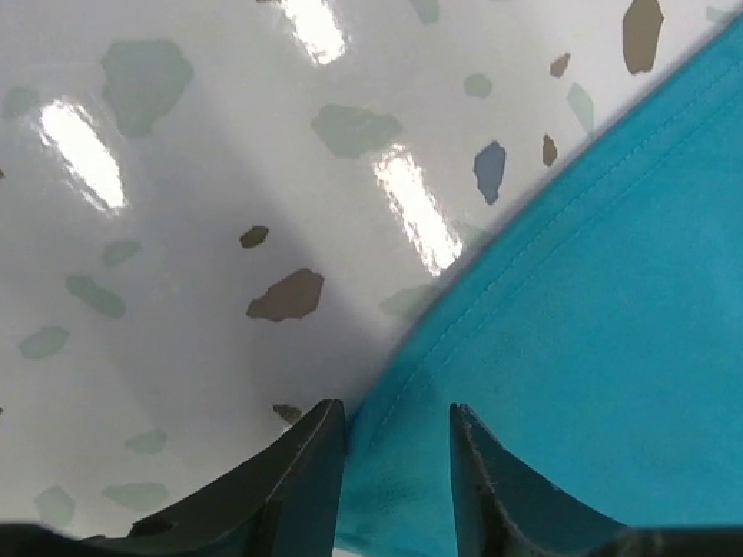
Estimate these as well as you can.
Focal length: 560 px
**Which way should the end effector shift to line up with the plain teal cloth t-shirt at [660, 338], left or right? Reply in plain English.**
In the photo, the plain teal cloth t-shirt is found to the right of the gripper.

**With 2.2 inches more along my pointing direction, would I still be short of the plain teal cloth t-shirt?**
No

